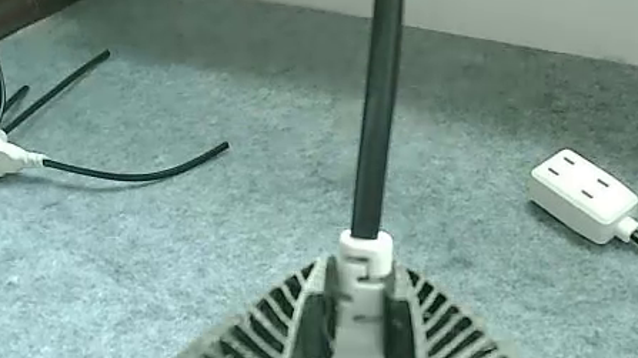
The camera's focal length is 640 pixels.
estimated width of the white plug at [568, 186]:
3.3 centimetres
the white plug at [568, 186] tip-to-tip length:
5.5 centimetres
